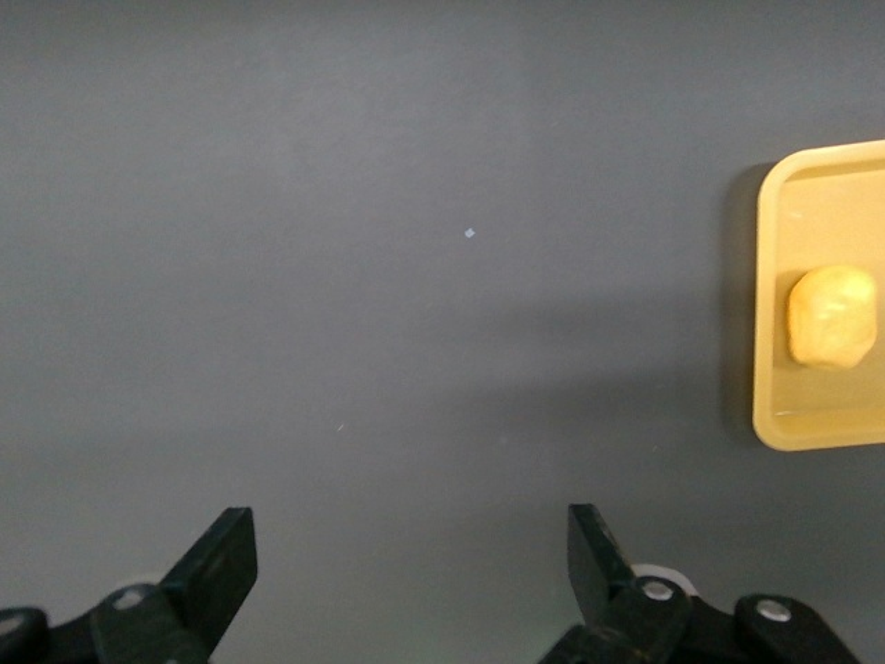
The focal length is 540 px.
For the tool tip to get to the tray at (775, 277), move it two hundred ninety-one millimetres right, eighty-eight millimetres up and three hundred millimetres forward.
In the gripper's forward direction, the gap from the tips to the potato measures two hundred eighty-four millimetres.
In the left-right direction, the potato is displaced from the claw by three hundred twenty-nine millimetres right.
